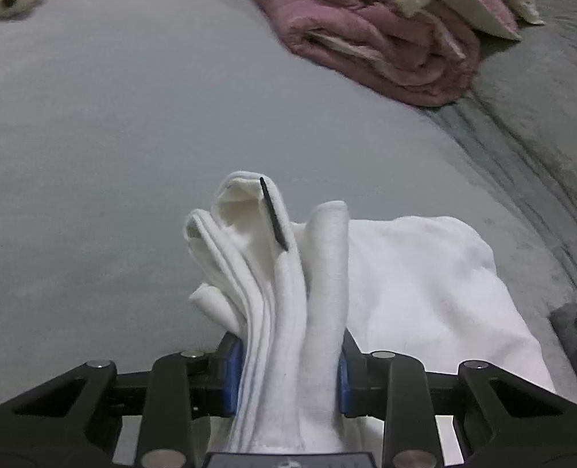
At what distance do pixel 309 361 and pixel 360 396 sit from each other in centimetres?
2.4

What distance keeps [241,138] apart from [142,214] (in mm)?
189

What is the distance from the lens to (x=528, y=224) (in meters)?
0.73

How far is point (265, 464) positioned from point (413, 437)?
0.03 metres

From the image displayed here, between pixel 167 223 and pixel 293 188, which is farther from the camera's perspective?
pixel 293 188

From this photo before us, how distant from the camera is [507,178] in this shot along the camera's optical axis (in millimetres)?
843

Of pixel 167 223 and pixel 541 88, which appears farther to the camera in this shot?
pixel 541 88

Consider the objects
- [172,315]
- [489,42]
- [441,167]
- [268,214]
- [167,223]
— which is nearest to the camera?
[268,214]

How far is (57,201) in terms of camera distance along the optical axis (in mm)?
255

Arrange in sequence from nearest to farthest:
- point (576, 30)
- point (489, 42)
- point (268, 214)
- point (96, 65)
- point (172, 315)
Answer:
point (268, 214) → point (172, 315) → point (96, 65) → point (576, 30) → point (489, 42)

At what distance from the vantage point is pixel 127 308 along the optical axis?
0.23 meters

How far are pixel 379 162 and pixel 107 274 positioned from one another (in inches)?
18.04

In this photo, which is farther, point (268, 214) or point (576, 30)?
point (576, 30)

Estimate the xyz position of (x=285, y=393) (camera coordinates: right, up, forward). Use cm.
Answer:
(-0.1, -4.4, 11.2)

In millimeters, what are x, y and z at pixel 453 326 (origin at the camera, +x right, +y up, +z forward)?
(74, -42, 178)

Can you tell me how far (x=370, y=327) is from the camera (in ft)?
0.54

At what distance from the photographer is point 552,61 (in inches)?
34.05

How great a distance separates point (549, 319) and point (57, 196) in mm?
593

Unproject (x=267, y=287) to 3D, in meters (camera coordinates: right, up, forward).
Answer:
(-0.007, -0.017, 0.137)

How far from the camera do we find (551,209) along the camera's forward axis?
0.74 m

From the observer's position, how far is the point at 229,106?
499 mm

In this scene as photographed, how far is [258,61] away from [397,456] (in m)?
0.73

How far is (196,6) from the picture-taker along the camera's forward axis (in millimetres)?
805
